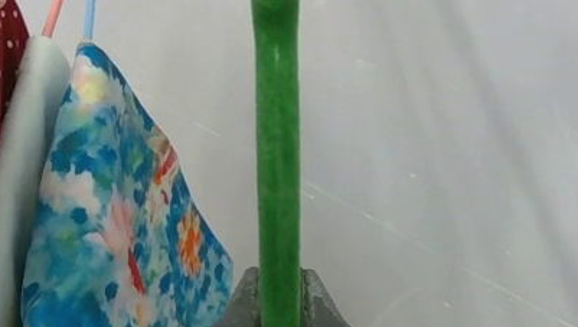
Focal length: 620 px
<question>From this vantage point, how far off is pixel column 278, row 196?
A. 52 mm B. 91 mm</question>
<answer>B</answer>
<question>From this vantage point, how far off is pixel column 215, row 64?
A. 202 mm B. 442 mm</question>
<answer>B</answer>
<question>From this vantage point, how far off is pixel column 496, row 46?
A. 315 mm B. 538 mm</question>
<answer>A</answer>
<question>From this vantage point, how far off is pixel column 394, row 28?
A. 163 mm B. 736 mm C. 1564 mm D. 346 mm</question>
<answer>D</answer>
